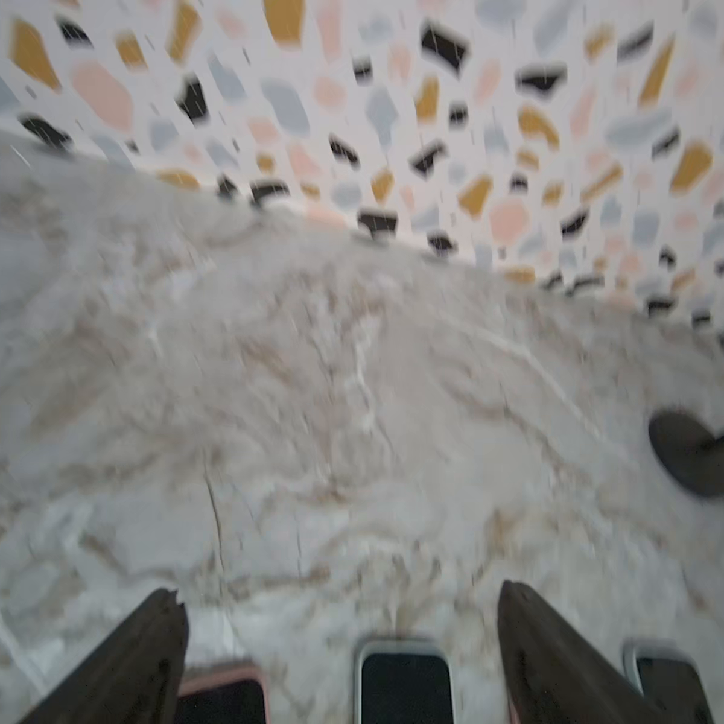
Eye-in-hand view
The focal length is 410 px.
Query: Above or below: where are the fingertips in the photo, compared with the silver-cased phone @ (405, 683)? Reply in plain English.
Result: In the photo, the fingertips are above the silver-cased phone @ (405, 683).
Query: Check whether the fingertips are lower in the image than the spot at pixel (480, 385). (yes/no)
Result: Yes.
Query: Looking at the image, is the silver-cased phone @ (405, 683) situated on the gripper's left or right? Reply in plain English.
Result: I'm going with right.
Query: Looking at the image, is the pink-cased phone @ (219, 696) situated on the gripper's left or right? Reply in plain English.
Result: I'm going with left.
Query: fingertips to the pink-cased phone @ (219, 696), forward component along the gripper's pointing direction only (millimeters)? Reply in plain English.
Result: The pink-cased phone @ (219, 696): 84mm.
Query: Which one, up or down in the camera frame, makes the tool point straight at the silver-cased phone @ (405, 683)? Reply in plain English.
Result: Go down to aim at the silver-cased phone @ (405, 683).
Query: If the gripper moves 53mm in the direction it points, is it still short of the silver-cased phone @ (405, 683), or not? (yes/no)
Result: yes
